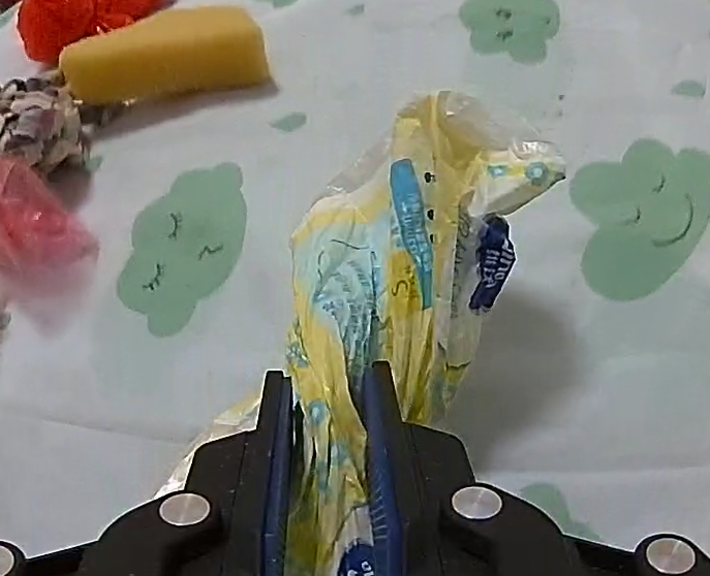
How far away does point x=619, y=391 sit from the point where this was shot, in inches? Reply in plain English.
Measured from the camera, point x=619, y=391 is 5.8 inches away.
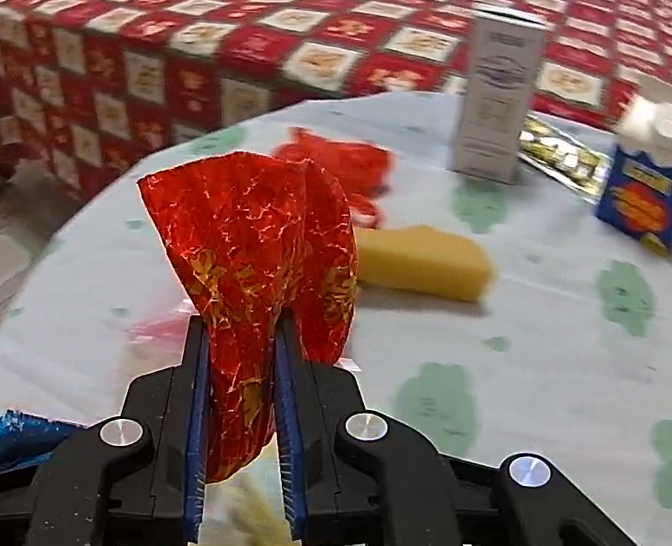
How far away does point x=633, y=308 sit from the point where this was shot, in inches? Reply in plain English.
Measured from the camera, point x=633, y=308 is 12.3 inches away.
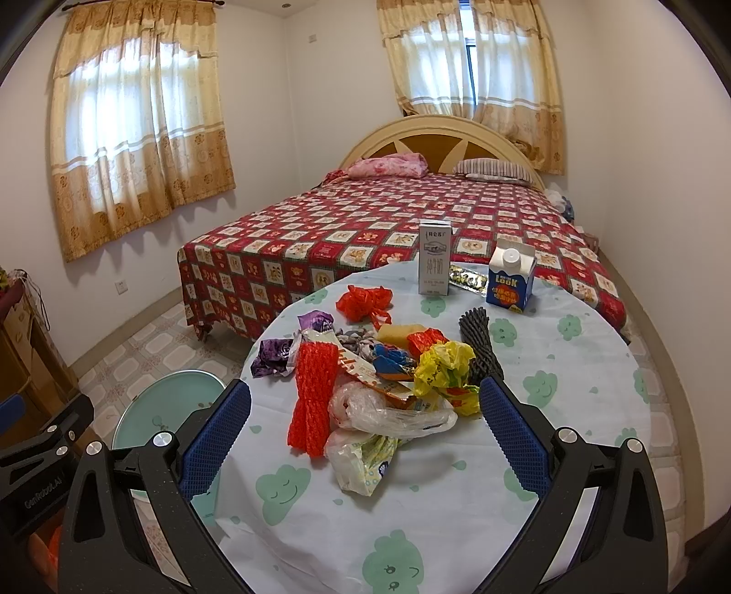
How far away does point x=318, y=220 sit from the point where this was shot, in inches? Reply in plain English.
Measured from the camera, point x=318, y=220 is 42.8 inches away.
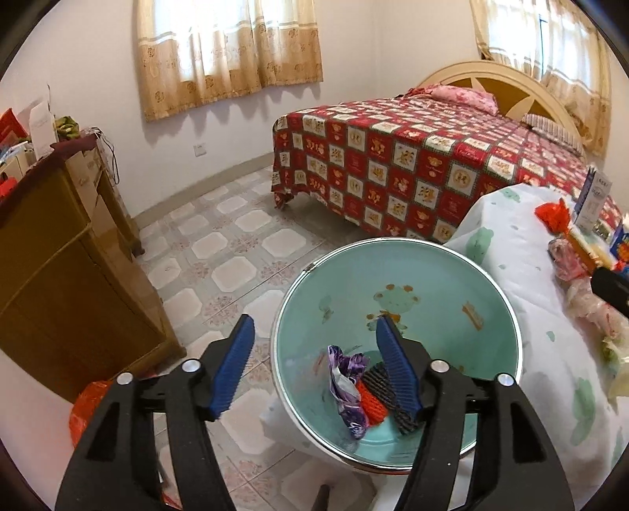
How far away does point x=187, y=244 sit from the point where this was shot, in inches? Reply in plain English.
Measured from the camera, point x=187, y=244 is 49.9 inches away.
